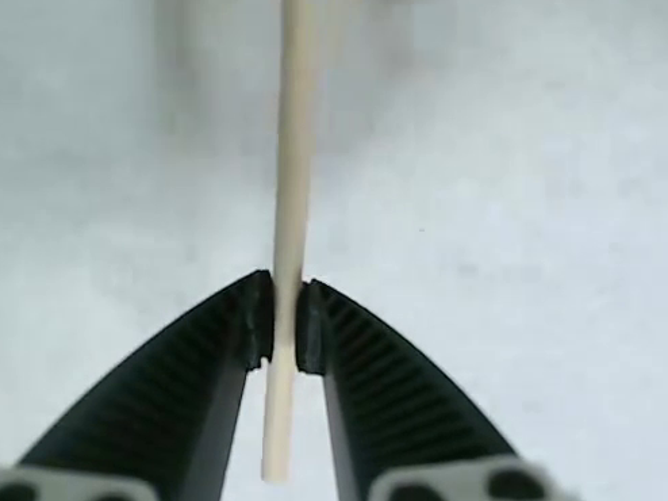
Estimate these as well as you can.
Query: Which is at a greater distance from the camera, the surface at 280,187 or the surface at 404,427? Reply in plain English.
Result: The surface at 280,187, by depth.
Query: Which is at a greater distance from the camera, the surface at 296,67 or the surface at 169,374? Reply in plain English.
Result: The surface at 296,67, by depth.
Query: camera to the surface at 23,324 distance pls
Reply in plain English.
Result: Maybe 14 cm.
Query: The surface at 23,324 from the surface at 404,427, distance? Reply in plain English.
Result: Looks like 10 cm.
Query: how far away is the surface at 204,276 from the camera in this shot
Reply in plain English.
Result: 15 cm, roughly.
Query: Camera distance of the surface at 545,183? Reply in plain English.
Result: Estimated at 15 cm.
Query: Could you tell me how far apart the surface at 545,183 and the surface at 169,374 really are? Reply in plain English.
Result: About 10 cm apart.
Query: Could you work out the distance between the surface at 280,187 and the surface at 296,67? Reply in plain English.
Result: Estimated: 3 cm.
